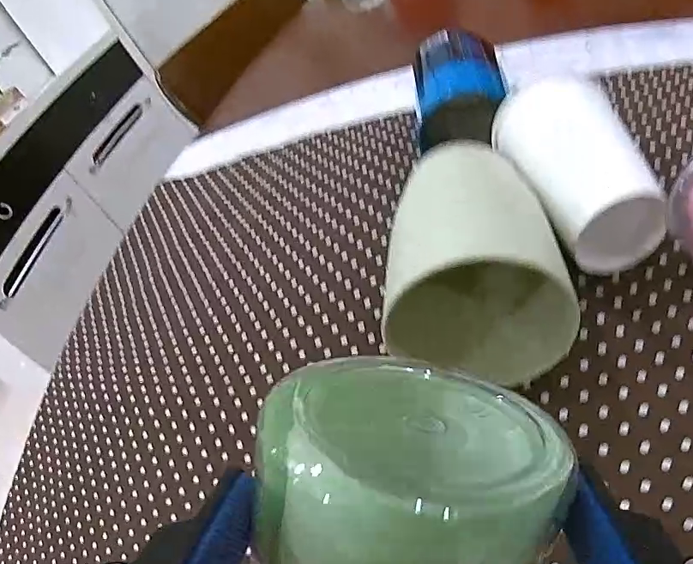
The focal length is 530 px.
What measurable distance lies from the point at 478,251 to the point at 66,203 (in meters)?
1.258

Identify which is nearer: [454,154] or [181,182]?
[454,154]

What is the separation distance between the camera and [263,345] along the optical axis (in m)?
0.321

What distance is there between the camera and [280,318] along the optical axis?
0.330 m

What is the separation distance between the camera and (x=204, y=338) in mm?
356

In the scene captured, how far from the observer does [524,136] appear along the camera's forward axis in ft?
0.797

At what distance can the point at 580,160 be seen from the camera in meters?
0.219

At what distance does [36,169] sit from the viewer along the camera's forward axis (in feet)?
3.623

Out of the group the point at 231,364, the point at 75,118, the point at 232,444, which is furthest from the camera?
the point at 75,118

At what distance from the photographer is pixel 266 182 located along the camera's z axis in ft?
1.502

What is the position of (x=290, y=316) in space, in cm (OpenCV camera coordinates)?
(-3.5, 2.1, 32.6)

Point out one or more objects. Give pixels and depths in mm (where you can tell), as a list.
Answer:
- white cup (584,182): 213 mm
- pale green cup (477,268)
- blue-black cup (460,87): 296 mm

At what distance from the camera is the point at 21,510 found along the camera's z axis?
0.341 metres

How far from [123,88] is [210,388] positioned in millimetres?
1345

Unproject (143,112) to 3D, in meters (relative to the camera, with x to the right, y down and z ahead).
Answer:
(-0.602, -0.502, 1.427)

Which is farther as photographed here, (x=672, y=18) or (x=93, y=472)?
(x=672, y=18)

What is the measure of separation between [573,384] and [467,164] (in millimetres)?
109

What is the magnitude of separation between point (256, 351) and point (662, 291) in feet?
0.759
